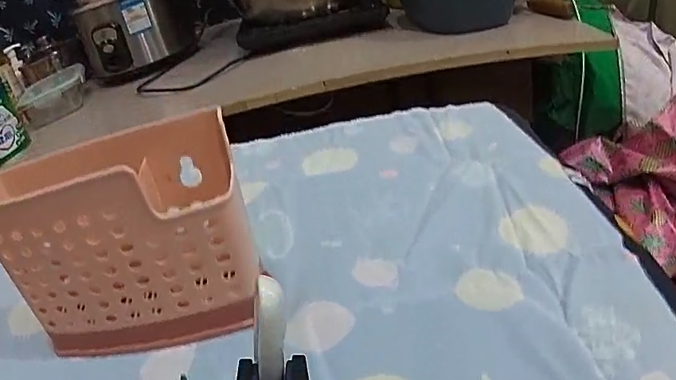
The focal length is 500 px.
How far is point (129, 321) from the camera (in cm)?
34.9
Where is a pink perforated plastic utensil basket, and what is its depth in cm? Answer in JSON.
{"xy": [119, 260], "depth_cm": 31.5}
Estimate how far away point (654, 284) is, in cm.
28.5
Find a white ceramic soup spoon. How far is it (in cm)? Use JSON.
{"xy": [271, 323], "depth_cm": 11.5}
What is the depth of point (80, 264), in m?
0.318
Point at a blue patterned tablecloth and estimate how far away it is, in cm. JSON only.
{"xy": [470, 355], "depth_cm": 28.5}
